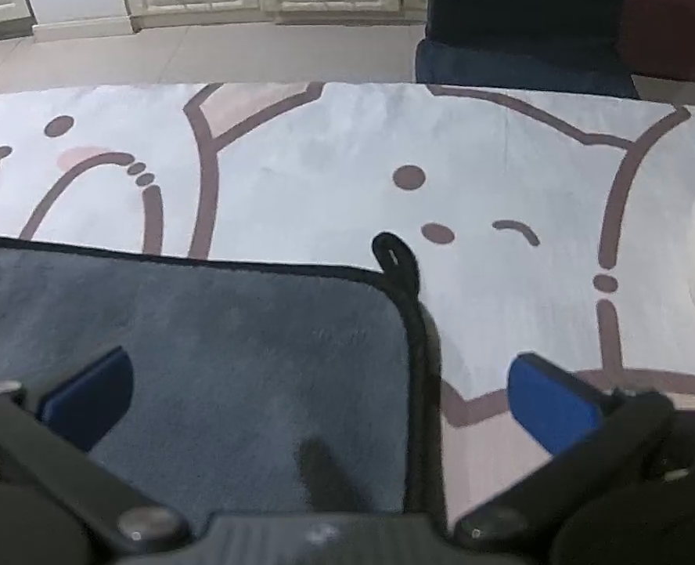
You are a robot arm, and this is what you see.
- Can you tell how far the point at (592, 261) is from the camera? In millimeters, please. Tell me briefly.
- The point at (592, 261) sits about 301 mm away.
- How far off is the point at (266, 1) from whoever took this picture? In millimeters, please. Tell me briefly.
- 1813 mm, roughly.
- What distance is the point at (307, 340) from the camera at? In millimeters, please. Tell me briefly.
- That's 270 mm.
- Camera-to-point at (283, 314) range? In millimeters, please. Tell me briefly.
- Approximately 281 mm.
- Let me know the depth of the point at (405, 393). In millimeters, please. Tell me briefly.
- The depth is 248 mm.
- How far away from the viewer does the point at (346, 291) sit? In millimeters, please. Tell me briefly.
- About 288 mm from the camera.
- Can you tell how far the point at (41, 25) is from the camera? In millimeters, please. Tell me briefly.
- That's 1930 mm.
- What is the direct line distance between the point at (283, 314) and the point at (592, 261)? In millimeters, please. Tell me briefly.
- 168 mm or so.
